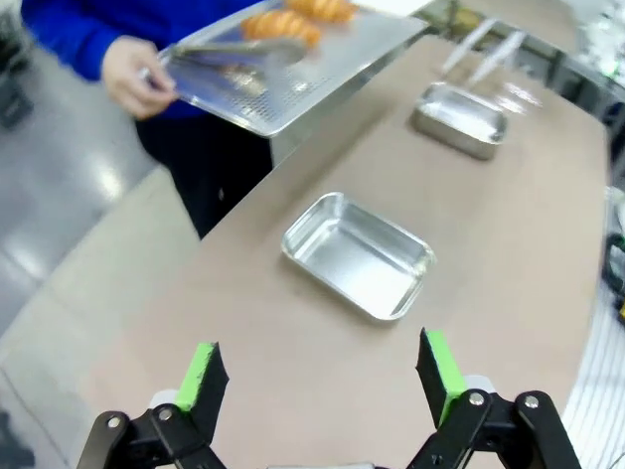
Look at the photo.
(1) Estimate how far from the lens point x=250, y=226 is. I need it in inches.
Solution: 21.8 inches
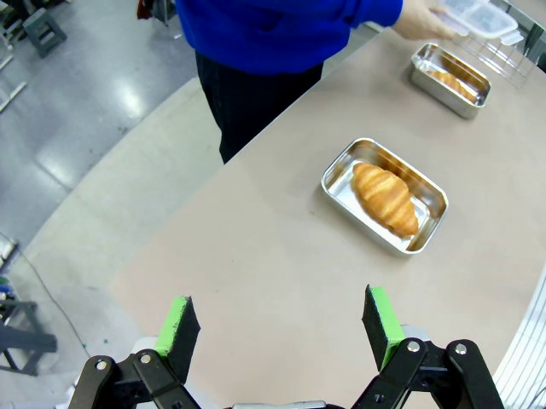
(2) Estimate how far from the lens point x=261, y=159 is. I need it in inches.
Solution: 20.9 inches
